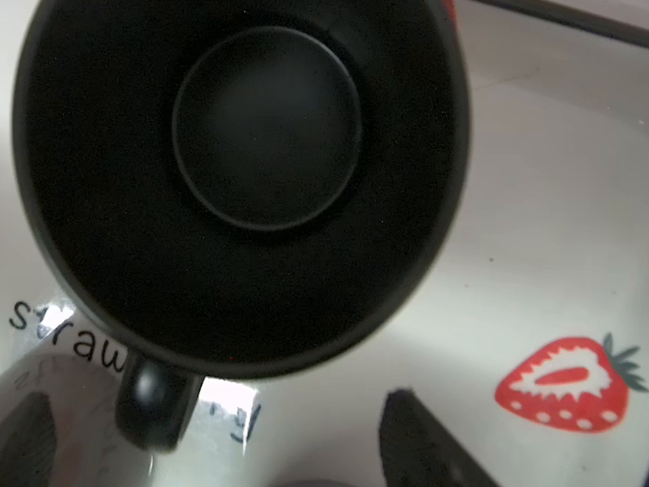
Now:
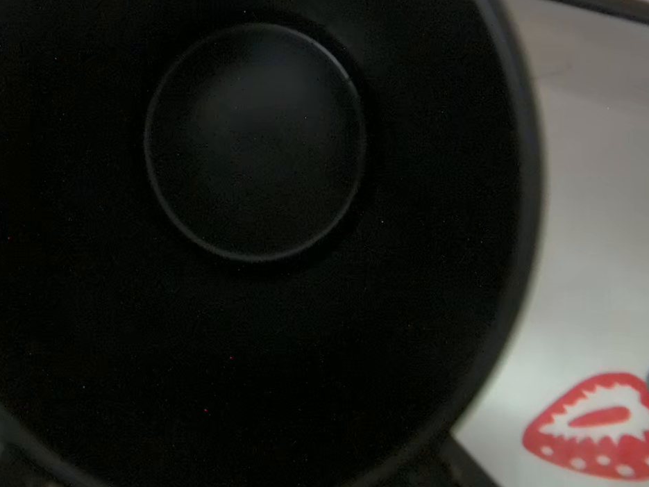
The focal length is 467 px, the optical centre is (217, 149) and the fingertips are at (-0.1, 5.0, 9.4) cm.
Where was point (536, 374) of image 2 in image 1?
[510, 337]
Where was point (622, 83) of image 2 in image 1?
[582, 85]
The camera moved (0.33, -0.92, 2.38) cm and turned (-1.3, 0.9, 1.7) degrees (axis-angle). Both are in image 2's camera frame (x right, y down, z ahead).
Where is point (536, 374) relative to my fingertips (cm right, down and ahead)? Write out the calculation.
In image 1: (510, 337)
Lens distortion: small
Without the rotation = (510, 337) rotated by (1.3, -0.9, -1.7) degrees = (503, 315)
Shift in y = 315 - 374 = -59 px
Pixels from centre = 315 - 149 = 166 px
Depth = (focal length · move down - pixels from centre · move ahead) / shift = (467 · (-0.92) - 166 · 2.38) / (-59) = (-429.64 - 395.08) / (-59) = -824.72 / (-59) = 14.0 cm
Right of the camera ≈ 9.6 cm
Down from the camera ≈ 6.3 cm
Offset = (right, down, depth) - fingertips = (9.6, 6.3, 14.0) - (-0.1, 5.0, 9.4) = (9.7, 1.3, 4.6) cm
Between the fingers? no
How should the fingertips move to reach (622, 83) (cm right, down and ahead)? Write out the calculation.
In image 1: (582, 85)
Lens distortion: small
Without the rotation = (582, 85) rotated by (1.3, -0.9, -1.7) degrees = (569, 64)
Shift in x = 569 - 622 = -53 px
Pixels from centre = 569 - 217 = 352 px
Depth = (focal length · move right - pixels from centre · move ahead) / shift = (467 · 0.33 - 352 · 2.38) / (-53) = (154.11 - 837.76) / (-53) = -683.65 / (-53) = 12.9 cm
Right of the camera = (x - centre x) · depth / focal length = (622 - 217) · 12.9 / 467 = 11.2 cm
Down from the camera = (y - centre y) · depth / focal length = (83 - 149) · 12.9 / 467 = -1.8 cm
Offset = (right, down, depth) - fingertips = (11.2, -1.8, 12.9) - (-0.1, 5.0, 9.4) = (11.3, -6.8, 3.5) cm
Between the fingers? no
